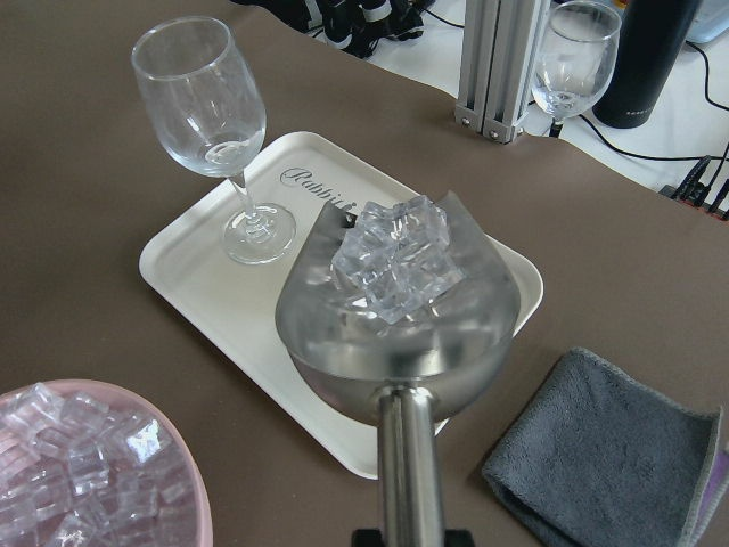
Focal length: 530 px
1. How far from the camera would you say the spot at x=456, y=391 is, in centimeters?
I'd estimate 14.5 cm.
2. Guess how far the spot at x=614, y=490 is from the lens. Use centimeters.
Roughly 34.3 cm.
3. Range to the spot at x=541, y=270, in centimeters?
It's about 44.5 cm away.
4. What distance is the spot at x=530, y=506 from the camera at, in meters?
0.338 m, roughly.
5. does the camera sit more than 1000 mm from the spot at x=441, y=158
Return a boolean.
False
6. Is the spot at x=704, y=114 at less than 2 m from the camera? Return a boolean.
True
